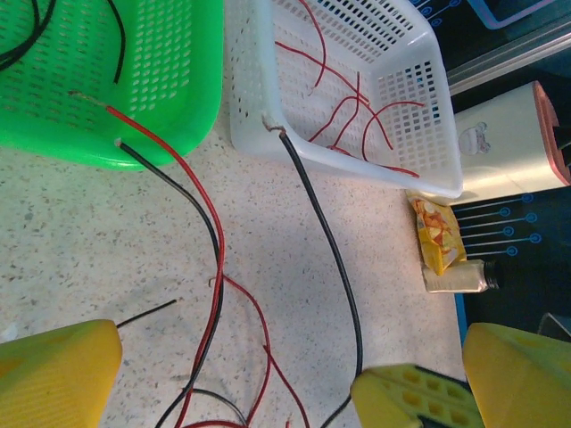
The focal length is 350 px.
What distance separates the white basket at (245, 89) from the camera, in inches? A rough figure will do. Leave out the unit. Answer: 12
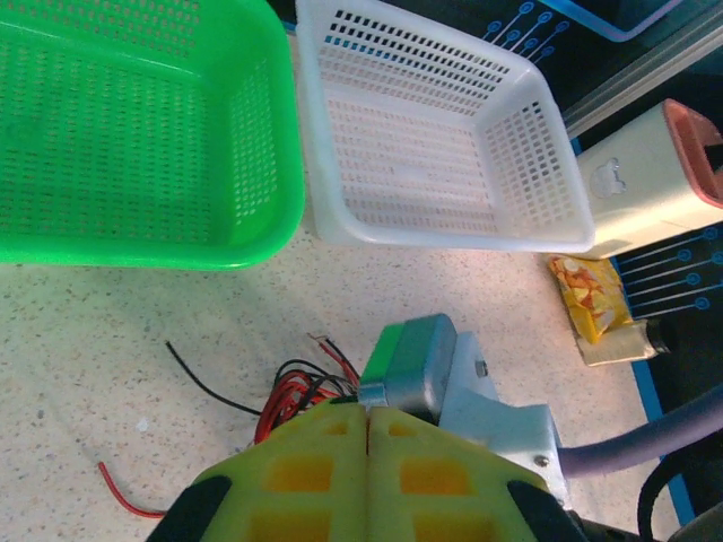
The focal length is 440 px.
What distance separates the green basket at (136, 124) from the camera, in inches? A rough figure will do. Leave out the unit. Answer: 15
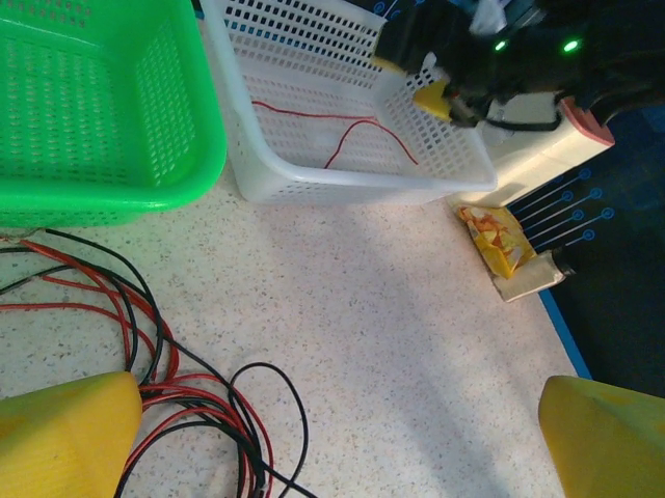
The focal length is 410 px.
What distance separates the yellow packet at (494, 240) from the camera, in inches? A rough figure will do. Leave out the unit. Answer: 22
